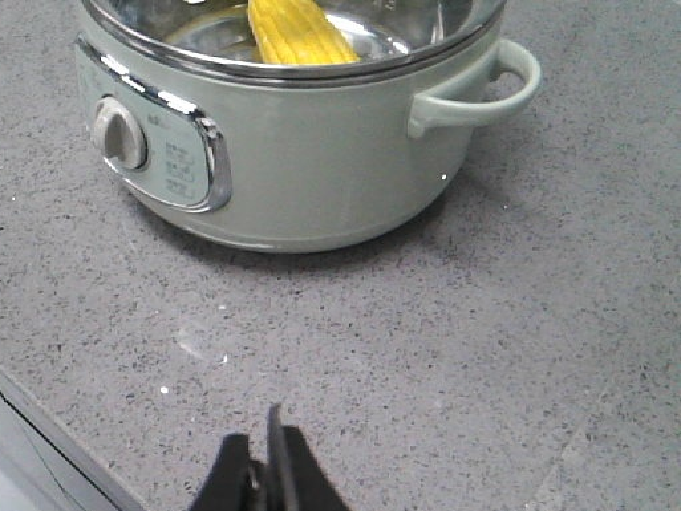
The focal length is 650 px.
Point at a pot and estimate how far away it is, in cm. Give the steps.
Location: (270, 158)
Edges: (88, 126), (481, 126)
Size in pixels = 481 - 88 = 393 px
Actual size ≈ 20.3 cm
Depth = focal length * actual size / size in pixels = 650 * 20.3 / 393 = 33.6 cm
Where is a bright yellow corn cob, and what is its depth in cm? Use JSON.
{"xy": [292, 32], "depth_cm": 40.0}
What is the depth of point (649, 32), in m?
0.57
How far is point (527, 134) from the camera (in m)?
0.48
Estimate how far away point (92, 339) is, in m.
0.38
